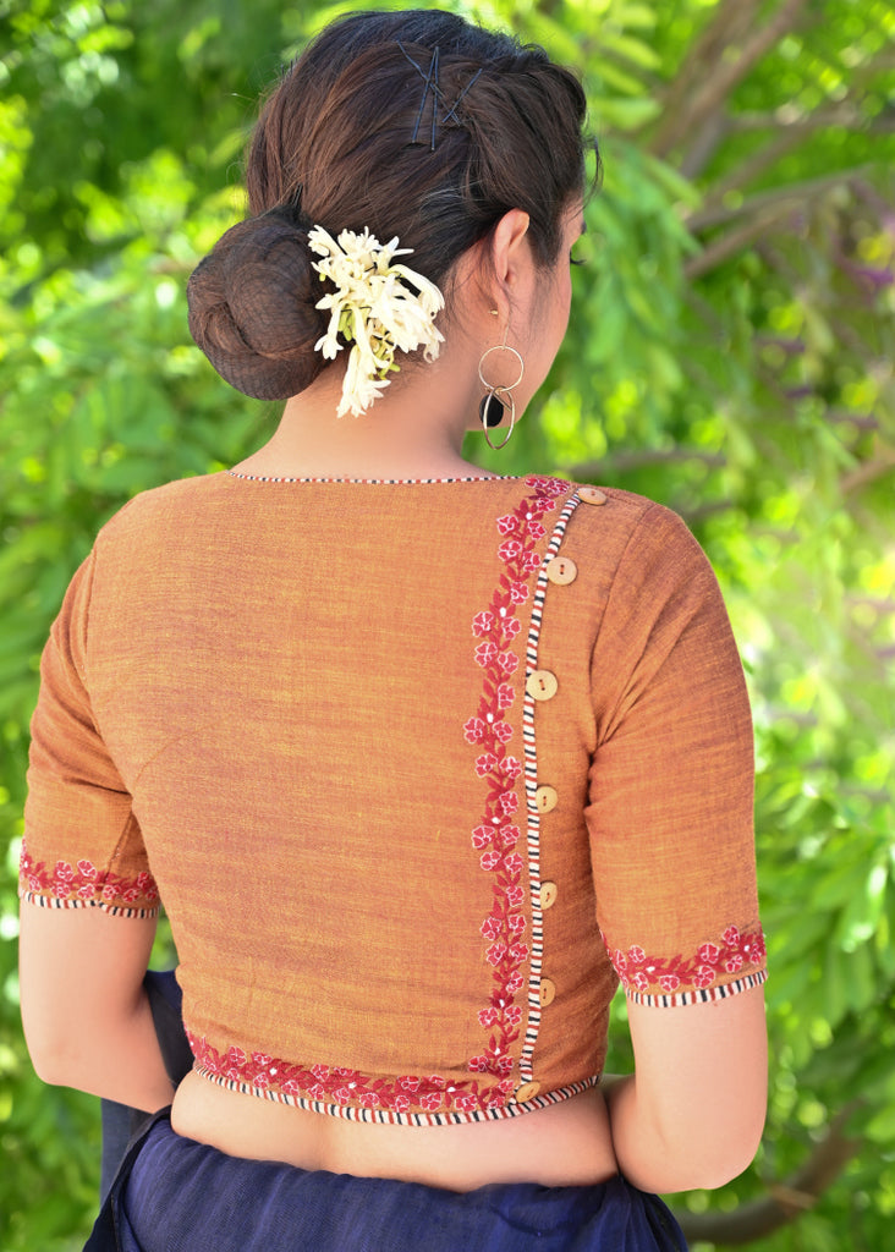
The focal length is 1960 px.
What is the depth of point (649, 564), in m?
0.946
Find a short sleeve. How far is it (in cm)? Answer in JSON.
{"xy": [674, 780], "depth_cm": 93.9}
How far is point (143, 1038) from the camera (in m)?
1.200
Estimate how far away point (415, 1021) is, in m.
0.987
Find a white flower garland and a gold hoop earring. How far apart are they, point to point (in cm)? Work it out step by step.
White flower garland: at (373, 312), depth: about 98.1 cm
Gold hoop earring: at (495, 397), depth: about 106.8 cm
Offset in the image plane: about 7.1 cm
Depth offset = 106.8 - 98.1 = 8.7 cm
Total distance = sqrt(offset in the image plane^2 + depth offset^2) = sqrt(7.1^2 + 8.7^2) = 11.2 cm
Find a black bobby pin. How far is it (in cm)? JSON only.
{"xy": [435, 94], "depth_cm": 99.4}
